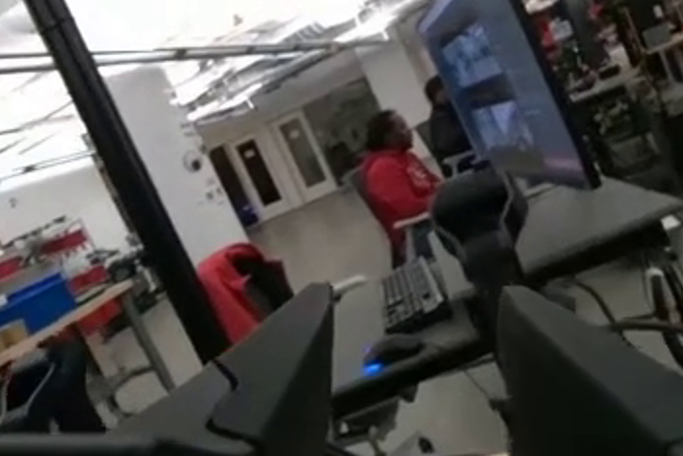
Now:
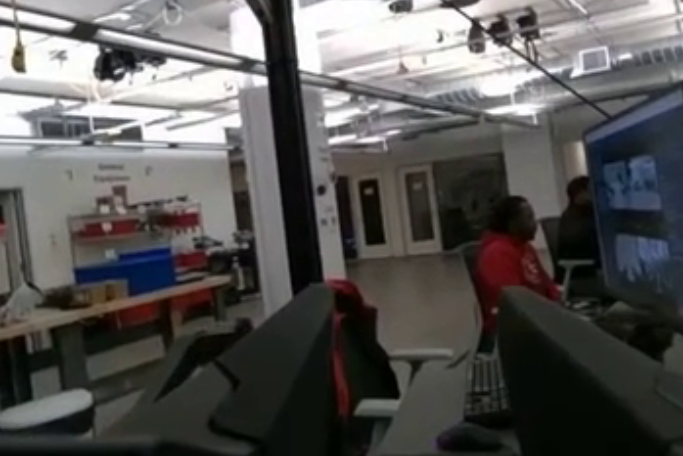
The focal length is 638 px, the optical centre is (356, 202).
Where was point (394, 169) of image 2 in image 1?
[266, 124]
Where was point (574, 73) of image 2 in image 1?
out of view
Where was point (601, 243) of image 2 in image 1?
[464, 124]
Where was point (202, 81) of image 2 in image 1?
[37, 91]
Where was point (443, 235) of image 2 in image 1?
[334, 173]
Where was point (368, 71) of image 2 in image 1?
[206, 33]
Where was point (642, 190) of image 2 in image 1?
[481, 59]
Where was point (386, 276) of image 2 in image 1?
[291, 230]
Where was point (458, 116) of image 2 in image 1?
[311, 53]
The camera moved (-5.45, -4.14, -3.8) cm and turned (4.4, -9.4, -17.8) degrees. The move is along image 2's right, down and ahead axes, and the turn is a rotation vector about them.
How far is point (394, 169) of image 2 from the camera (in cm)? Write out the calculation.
Match in image 1: (266, 124)
Lens distortion: small
Without the rotation = (266, 124) rotated by (-4.4, 9.4, 17.8) degrees = (390, 166)
Shift in x = 390 - 394 = -4 px, too small to triangulate
Depth ≈ 549.2 cm
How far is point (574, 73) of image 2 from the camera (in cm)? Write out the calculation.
Match in image 1: out of view, so can't triangulate
Depth ≈ 537.0 cm
